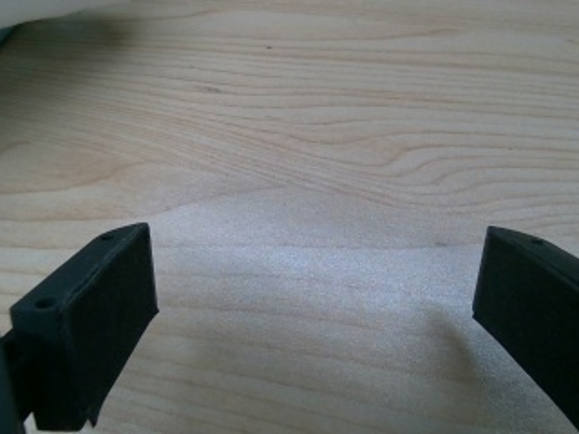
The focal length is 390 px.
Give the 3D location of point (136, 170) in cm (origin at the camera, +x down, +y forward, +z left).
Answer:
(-1.7, 14.6, 5.7)

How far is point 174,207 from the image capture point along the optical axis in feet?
0.45

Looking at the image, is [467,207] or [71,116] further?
[71,116]

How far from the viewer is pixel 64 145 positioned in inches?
6.09

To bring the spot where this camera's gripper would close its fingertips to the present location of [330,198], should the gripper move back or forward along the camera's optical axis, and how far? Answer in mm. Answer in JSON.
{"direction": "forward", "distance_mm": 22}

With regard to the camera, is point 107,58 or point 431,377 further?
point 107,58

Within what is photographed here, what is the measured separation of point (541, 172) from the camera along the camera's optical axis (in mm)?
134

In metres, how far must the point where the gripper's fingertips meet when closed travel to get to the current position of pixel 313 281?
0.01

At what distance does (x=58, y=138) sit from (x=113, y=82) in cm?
3.5

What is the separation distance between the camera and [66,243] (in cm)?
13.2

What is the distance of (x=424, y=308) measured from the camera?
0.373 ft

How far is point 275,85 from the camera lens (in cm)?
16.4

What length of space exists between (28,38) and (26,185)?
97mm

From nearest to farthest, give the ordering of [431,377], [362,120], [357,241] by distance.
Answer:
[431,377]
[357,241]
[362,120]

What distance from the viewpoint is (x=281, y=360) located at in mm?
108

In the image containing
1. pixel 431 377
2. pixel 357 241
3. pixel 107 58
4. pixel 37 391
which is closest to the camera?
pixel 37 391

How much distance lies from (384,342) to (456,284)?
0.03 metres

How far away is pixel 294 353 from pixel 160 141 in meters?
0.10

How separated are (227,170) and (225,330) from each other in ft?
0.19

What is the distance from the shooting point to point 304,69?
0.550 ft

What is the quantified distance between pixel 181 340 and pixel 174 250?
30mm

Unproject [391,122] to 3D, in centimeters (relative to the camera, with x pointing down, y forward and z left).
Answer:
(-3.6, 14.9, -3.9)

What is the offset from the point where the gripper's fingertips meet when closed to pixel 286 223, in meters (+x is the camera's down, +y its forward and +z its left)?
(-0.004, 0.018, 0.007)

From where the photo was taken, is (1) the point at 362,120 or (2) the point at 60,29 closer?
(1) the point at 362,120

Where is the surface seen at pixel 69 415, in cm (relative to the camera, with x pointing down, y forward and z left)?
(3.2, 6.2, 3.5)

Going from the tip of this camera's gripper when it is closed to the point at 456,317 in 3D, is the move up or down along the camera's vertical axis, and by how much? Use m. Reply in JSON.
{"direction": "down", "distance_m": 0.022}

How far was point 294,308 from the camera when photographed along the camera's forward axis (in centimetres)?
11.6
